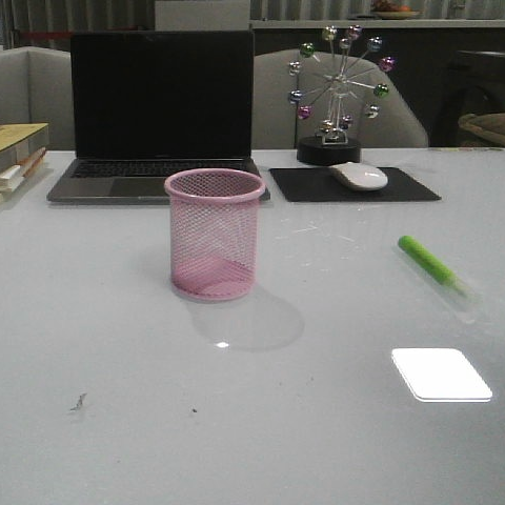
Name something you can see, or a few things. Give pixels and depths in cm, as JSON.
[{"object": "green highlighter pen", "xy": [409, 246], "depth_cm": 53.5}, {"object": "middle white book", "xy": [7, 179], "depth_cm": 70.3}, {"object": "pink mesh pen holder", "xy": [214, 211], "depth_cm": 42.7}, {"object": "ferris wheel desk toy", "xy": [342, 60], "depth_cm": 85.0}, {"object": "beige cushion at right", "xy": [477, 130], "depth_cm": 164.3}, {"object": "grey laptop computer", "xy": [148, 105], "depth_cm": 86.9}]
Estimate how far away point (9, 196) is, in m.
0.71
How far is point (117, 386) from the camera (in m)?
0.36
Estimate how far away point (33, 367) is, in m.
0.38
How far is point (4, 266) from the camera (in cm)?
53.6
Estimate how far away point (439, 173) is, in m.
0.83
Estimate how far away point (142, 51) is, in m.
0.85
